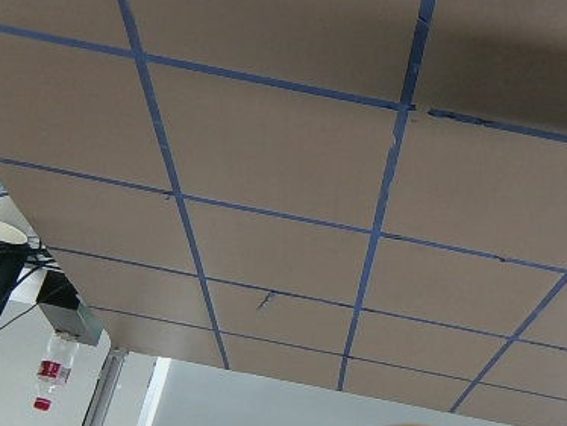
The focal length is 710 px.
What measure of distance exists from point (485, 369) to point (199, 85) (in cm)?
75.7

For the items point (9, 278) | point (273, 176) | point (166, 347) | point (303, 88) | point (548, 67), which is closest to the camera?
point (548, 67)

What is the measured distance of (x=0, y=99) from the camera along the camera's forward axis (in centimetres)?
76.8

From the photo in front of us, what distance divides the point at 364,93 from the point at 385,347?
0.655 m

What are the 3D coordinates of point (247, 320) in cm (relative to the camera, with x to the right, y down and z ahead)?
(-6.1, 18.4, 120.6)

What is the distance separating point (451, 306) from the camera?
3.209 ft

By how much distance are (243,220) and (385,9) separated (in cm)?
40.2

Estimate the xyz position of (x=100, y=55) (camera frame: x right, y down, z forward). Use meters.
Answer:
(-0.162, -0.140, 0.667)

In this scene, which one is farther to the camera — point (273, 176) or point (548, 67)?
point (273, 176)

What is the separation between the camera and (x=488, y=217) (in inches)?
29.70

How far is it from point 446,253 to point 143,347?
82.9cm

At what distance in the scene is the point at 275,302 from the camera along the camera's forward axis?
43.38 inches

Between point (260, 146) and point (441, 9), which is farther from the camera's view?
point (260, 146)

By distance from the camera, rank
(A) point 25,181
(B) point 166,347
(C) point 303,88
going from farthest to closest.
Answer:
(B) point 166,347, (A) point 25,181, (C) point 303,88

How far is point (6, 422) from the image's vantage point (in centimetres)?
233.5

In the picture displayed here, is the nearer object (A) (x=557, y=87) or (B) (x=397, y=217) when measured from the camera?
(A) (x=557, y=87)

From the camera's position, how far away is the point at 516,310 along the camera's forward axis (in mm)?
942

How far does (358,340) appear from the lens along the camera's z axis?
1176 mm

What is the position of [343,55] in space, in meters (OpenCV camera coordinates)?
(0.050, -0.129, 0.591)

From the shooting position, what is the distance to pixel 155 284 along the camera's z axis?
114.2 centimetres

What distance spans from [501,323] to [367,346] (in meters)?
0.273

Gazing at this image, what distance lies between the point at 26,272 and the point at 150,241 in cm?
43.3

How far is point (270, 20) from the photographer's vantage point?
577 millimetres
